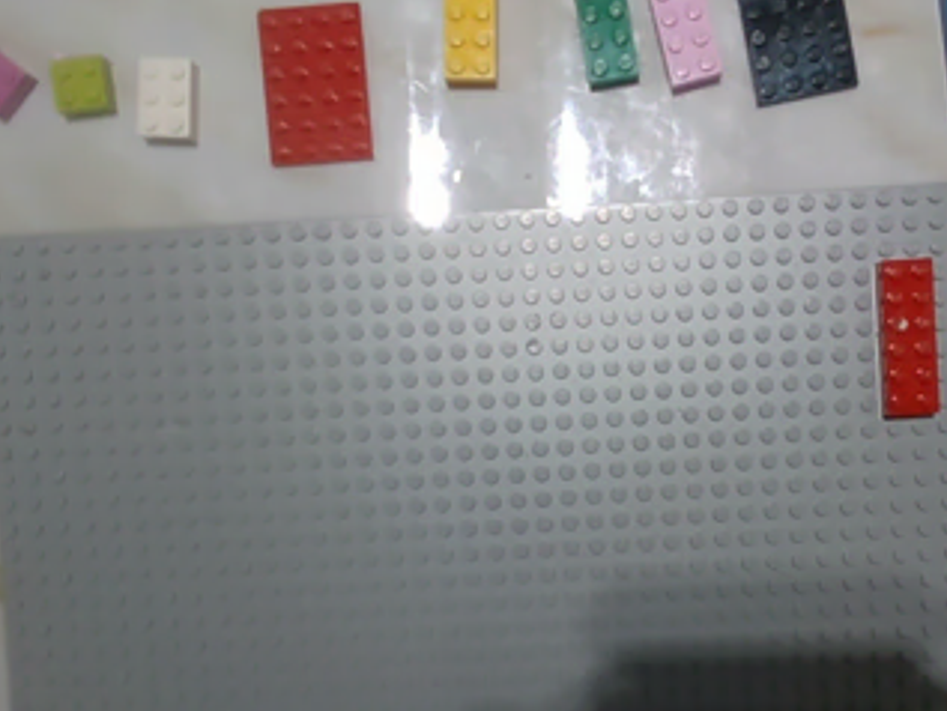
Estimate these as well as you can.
i wonder if the red block @ (318, 123) is wider than 0.01 m Yes
How big is the red block @ (318, 123) along its longest side? Report lengths in m. Looks like 0.049 m.
dist the grey studded baseplate @ (458, 482) to the red block @ (318, 123)? Report lengths in m. About 0.120 m, straight-line.
